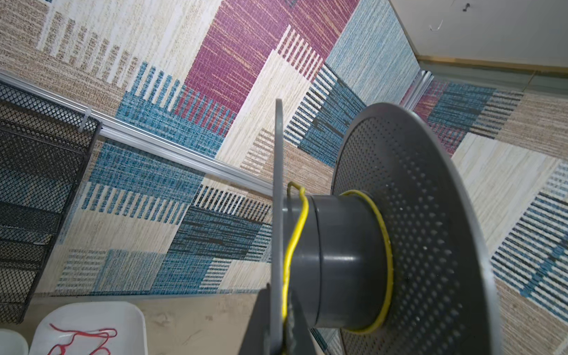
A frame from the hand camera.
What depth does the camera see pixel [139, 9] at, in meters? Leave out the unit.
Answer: 0.376
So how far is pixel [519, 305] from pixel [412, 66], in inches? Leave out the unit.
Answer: 26.6
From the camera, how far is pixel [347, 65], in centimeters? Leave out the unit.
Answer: 64.0
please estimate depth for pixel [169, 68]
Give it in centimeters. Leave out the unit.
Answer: 43.7
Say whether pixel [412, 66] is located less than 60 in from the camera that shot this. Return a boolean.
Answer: True
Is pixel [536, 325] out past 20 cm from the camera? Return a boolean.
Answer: True
